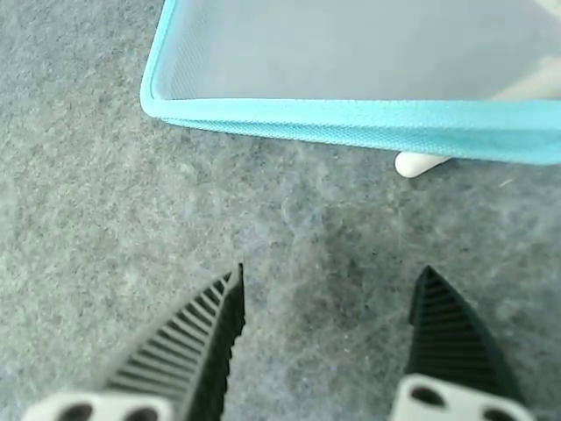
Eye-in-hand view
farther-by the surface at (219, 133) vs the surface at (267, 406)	3.8 cm.
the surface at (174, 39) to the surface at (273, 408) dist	18.0 cm.
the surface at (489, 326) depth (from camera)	12.5 cm.
